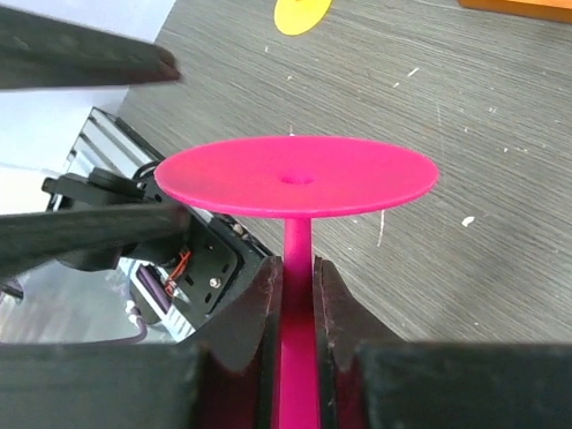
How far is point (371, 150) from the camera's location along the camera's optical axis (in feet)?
0.472

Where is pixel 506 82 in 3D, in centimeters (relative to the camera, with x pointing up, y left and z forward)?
(9.8, -16.4, 32.7)

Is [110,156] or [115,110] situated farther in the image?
[115,110]

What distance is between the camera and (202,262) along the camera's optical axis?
18.34 inches

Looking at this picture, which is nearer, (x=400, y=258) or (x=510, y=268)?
(x=510, y=268)

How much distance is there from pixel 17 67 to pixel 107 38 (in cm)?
2.0

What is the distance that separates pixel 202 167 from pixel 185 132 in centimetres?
44.0

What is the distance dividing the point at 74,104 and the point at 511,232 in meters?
0.626

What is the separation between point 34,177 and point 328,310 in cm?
35.1

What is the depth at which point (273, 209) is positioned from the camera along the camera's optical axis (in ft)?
0.333

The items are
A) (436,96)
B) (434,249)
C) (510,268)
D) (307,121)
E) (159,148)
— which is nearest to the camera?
(510,268)

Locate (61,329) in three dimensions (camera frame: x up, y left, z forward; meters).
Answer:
(-0.152, 0.297, 0.609)

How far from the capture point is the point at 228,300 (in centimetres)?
44.1

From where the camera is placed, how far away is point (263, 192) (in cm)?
11.3

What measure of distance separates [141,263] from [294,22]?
0.323 meters

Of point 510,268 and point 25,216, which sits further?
point 510,268

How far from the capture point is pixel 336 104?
0.419 meters

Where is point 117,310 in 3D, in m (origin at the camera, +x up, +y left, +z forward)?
(-0.114, 0.200, 0.544)

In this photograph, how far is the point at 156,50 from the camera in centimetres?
10.0

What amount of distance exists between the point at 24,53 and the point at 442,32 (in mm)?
354

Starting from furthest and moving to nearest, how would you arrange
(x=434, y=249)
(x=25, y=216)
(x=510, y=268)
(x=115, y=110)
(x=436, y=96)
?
(x=115, y=110), (x=436, y=96), (x=434, y=249), (x=510, y=268), (x=25, y=216)

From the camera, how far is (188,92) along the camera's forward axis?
56.3 cm

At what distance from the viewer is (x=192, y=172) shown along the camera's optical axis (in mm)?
124
